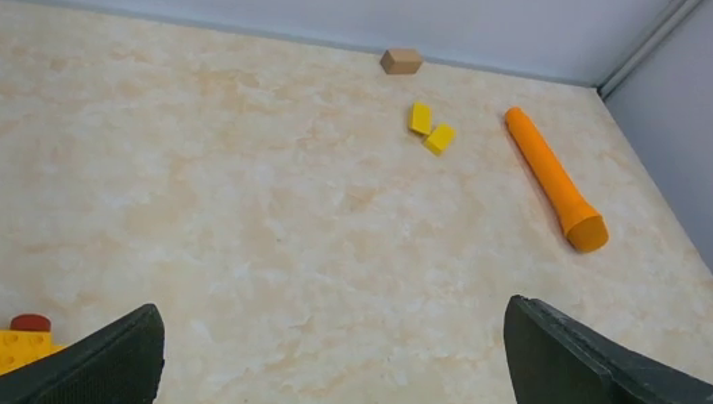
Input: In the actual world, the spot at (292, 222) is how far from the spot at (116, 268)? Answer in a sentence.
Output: The actual distance between the spot at (292, 222) and the spot at (116, 268) is close to 0.177 metres.
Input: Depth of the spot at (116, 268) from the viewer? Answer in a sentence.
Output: The spot at (116, 268) has a depth from the camera of 0.484 metres.
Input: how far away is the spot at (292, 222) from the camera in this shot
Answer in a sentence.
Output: The depth of the spot at (292, 222) is 0.589 metres.
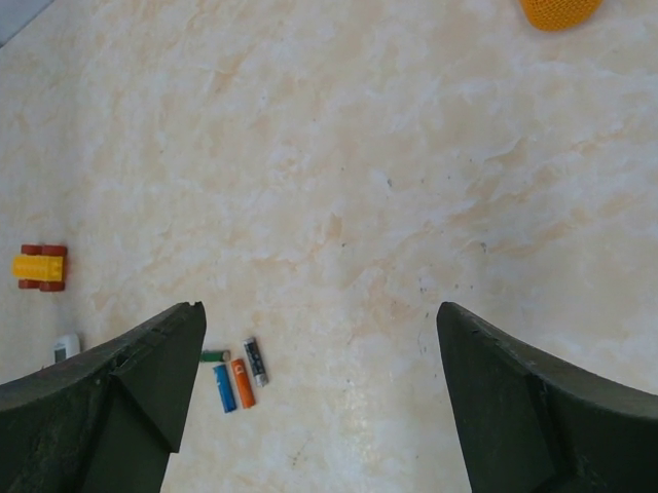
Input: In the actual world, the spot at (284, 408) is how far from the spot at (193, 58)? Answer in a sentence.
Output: The actual distance between the spot at (284, 408) and the spot at (193, 58) is close to 0.366 metres.
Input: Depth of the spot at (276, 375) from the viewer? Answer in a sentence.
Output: The spot at (276, 375) has a depth from the camera of 0.380 metres.
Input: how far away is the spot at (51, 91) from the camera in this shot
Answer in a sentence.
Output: The depth of the spot at (51, 91) is 0.652 metres.
